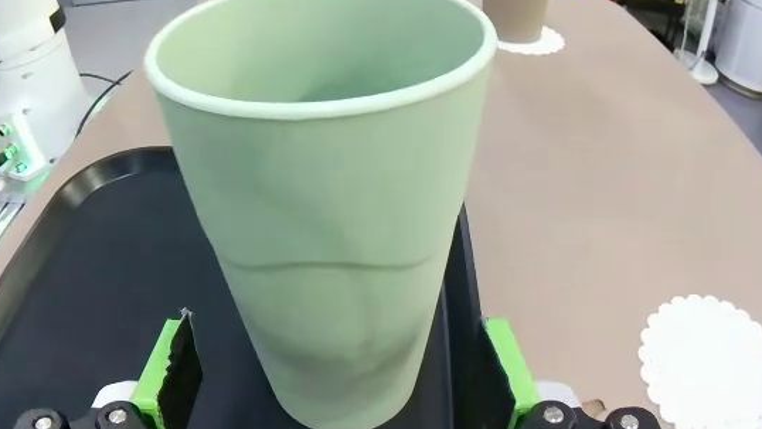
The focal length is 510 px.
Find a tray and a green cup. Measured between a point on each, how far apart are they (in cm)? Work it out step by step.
Tray: pixel (74, 315), depth: about 25.1 cm
Green cup: pixel (347, 81), depth: about 17.1 cm
Gap across the image: about 17.9 cm
Depth gap = 25.1 - 17.1 = 8.0 cm
Distance = sqrt(gap across the image^2 + depth gap^2) = sqrt(17.9^2 + 8.0^2) = 19.6 cm
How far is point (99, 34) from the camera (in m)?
3.137
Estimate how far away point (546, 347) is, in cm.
22.2
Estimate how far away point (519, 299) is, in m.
0.247
